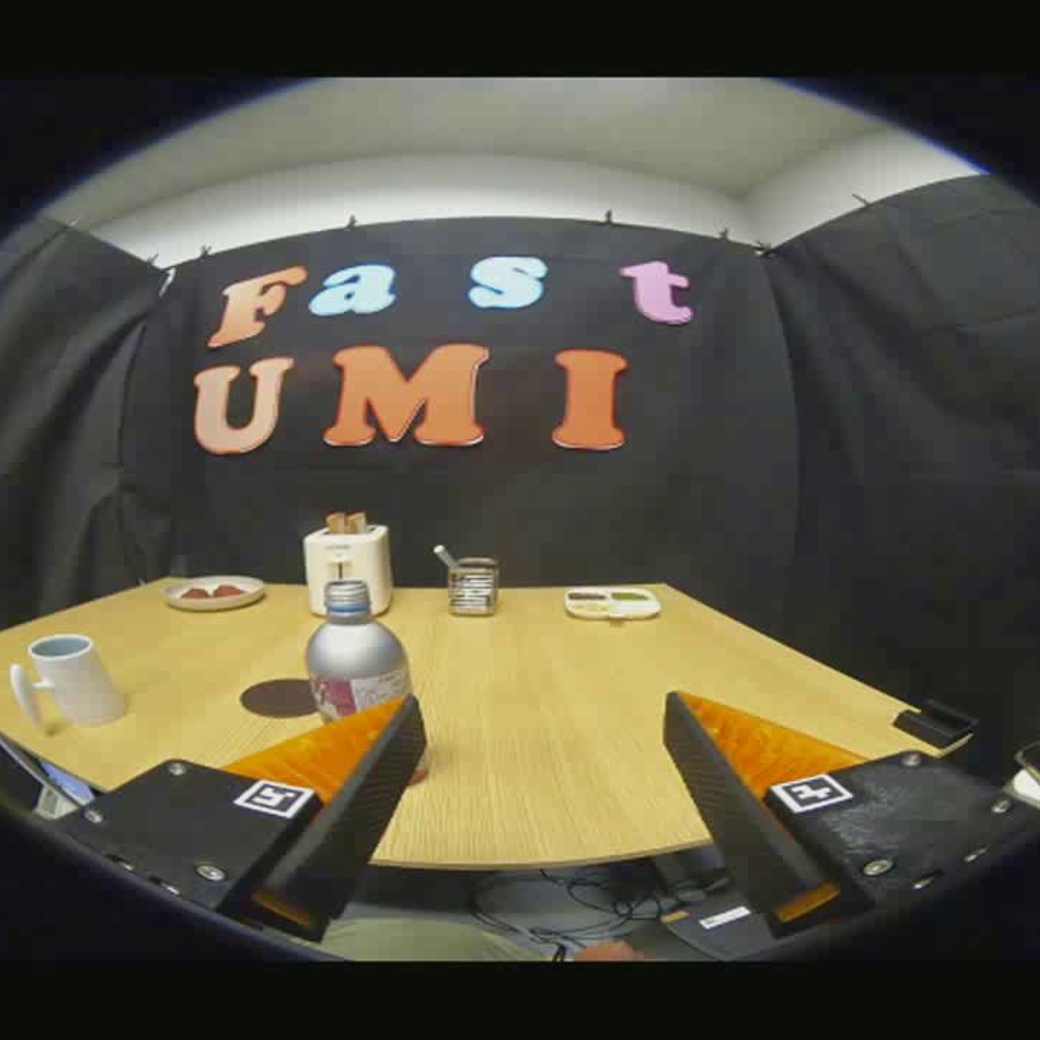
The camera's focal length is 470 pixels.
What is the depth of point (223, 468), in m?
0.944
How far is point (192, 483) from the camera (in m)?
0.943
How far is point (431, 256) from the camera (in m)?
0.903
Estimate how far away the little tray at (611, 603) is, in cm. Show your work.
Physical size ≈ 16.7 cm
Edge pixels: (564, 603), (660, 603)
Size in pixels = 660 - 564 = 96 px
Depth = focal length * physical size / size in pixels = 470 * 16.7 / 96 = 81.8 cm
